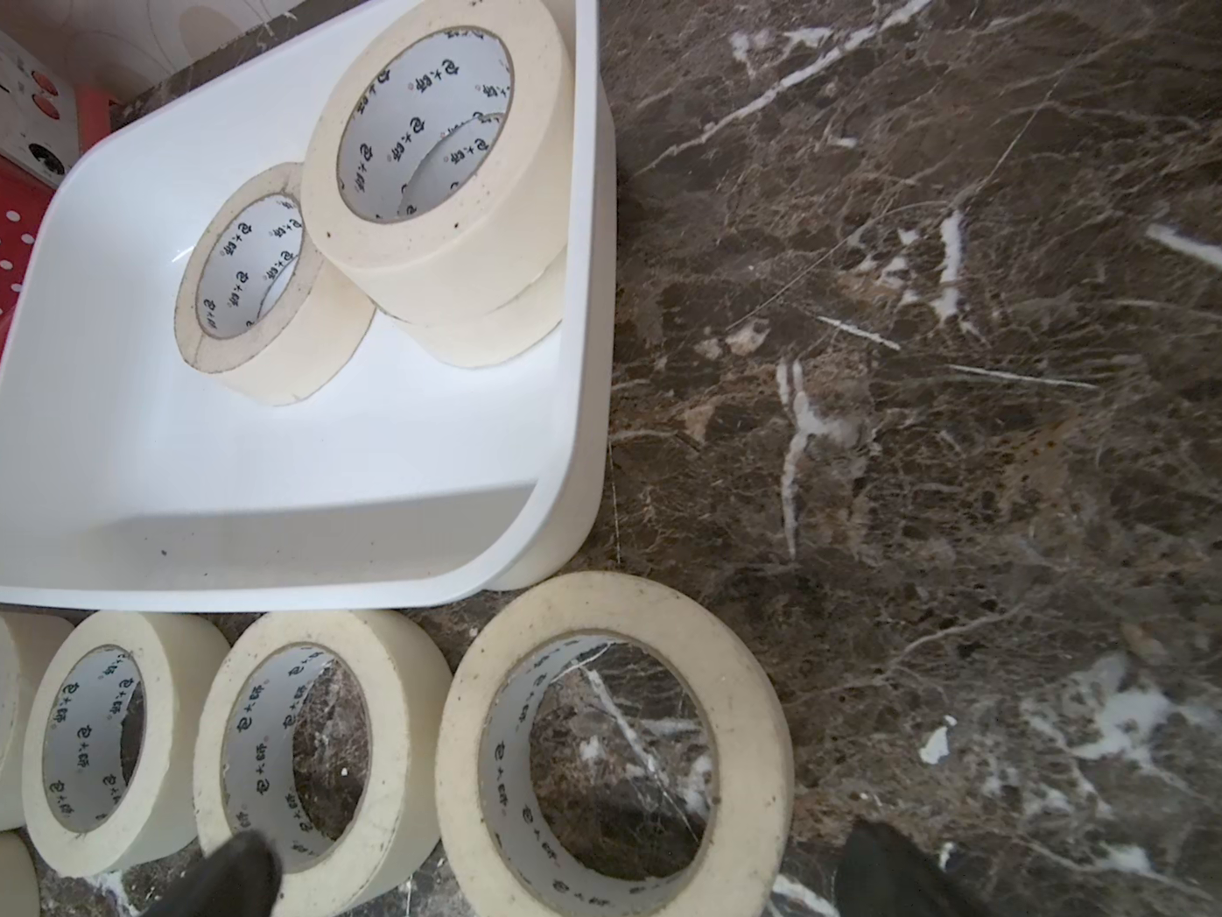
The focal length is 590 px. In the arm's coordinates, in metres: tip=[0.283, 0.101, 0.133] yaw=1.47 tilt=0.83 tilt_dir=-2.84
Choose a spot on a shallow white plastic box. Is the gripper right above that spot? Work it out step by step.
Shallow white plastic box: pixel (416, 487)
Spot straight below the gripper: (705, 778)
Offset right in the picture ≈ -0.127 m
Offset up in the picture ≈ 0.115 m
Picture right, in the arm's axes = (cos(yaw), sin(yaw)) = (cos(1.47), sin(1.47)) = (0.101, 0.995)
Picture up, in the arm's axes = (-sin(yaw), cos(yaw)) = (-0.995, 0.101)
Move = offset right · picture right + offset up · picture up = -0.127 · (0.101, 0.995) + 0.115 · (-0.995, 0.101) = (-0.127, -0.115) m
Goal = tip + move = (0.283, 0.101) + (-0.127, -0.115) = (0.156, -0.014) m
Distance to move = √((-0.127)² + (-0.115)²) = 0.171 m
Lined up (within 0.02 m)? 0.171 ≥ 0.02, so no
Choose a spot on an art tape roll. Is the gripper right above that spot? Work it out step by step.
Art tape roll: pixel (88, 807)
Spot straight below the gripper: (705, 778)
Offset right in the picture ≈ -0.305 m
Offset up in the picture ≈ -0.026 m
Picture right, in the arm's axes = (cos(yaw), sin(yaw)) = (cos(1.47), sin(1.47)) = (0.101, 0.995)
Picture up, in the arm's axes = (-sin(yaw), cos(yaw)) = (-0.995, 0.101)
Move = offset right · picture right + offset up · picture up = -0.305 · (0.101, 0.995) + (-0.026) · (-0.995, 0.101) = (-0.005, -0.306) m
Goal = tip + move = (0.283, 0.101) + (-0.005, -0.306) = (0.278, -0.205) m
Distance to move = √((-0.005)² + (-0.306)²) = 0.306 m
Lined up (within 0.02 m)? 0.306 ≥ 0.02, so no
